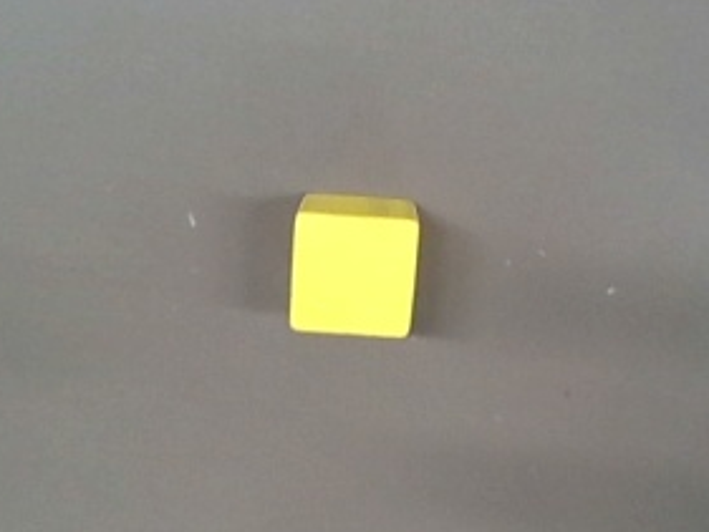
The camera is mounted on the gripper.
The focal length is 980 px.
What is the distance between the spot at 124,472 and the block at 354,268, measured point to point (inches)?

They're about 6.8 inches apart.

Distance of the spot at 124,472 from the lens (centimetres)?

Close to 47.8 centimetres.

